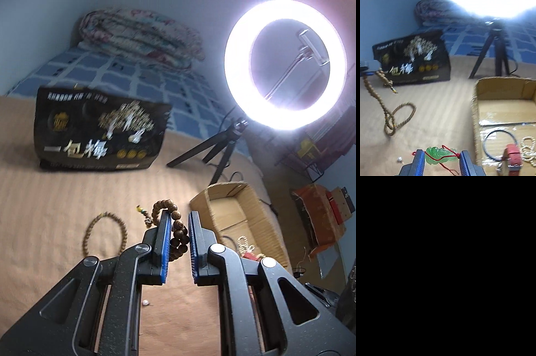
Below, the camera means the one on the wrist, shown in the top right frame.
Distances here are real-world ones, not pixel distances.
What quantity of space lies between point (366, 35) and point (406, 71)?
1.575 feet

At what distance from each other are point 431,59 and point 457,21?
0.768 m

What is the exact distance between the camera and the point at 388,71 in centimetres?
40.5

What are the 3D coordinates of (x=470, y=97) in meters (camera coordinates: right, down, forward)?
(0.058, 0.025, 0.350)

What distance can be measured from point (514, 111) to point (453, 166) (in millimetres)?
187

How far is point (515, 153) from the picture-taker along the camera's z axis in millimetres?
163

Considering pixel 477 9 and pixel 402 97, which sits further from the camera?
pixel 402 97

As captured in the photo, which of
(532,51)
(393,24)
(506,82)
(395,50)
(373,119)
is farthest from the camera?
(393,24)

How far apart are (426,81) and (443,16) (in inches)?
31.28

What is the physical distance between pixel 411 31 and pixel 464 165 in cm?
112.9

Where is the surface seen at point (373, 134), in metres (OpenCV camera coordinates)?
(-0.189, 0.109, 0.296)

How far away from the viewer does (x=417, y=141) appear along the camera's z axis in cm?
26.9

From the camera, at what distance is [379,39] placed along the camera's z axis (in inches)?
29.17

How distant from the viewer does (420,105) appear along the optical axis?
0.352 m

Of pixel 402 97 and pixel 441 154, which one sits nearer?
pixel 441 154

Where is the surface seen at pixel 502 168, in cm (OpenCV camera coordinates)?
(9.4, 12.8, 18.6)

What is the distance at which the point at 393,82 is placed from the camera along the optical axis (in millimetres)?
429

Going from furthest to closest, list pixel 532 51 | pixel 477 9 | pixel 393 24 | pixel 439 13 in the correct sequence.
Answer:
pixel 439 13 → pixel 393 24 → pixel 532 51 → pixel 477 9

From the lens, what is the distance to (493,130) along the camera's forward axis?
0.859ft

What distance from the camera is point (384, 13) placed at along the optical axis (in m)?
0.733

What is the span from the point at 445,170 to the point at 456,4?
105.5cm

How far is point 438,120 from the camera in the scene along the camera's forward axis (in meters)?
0.307

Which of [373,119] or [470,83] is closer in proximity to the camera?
[373,119]
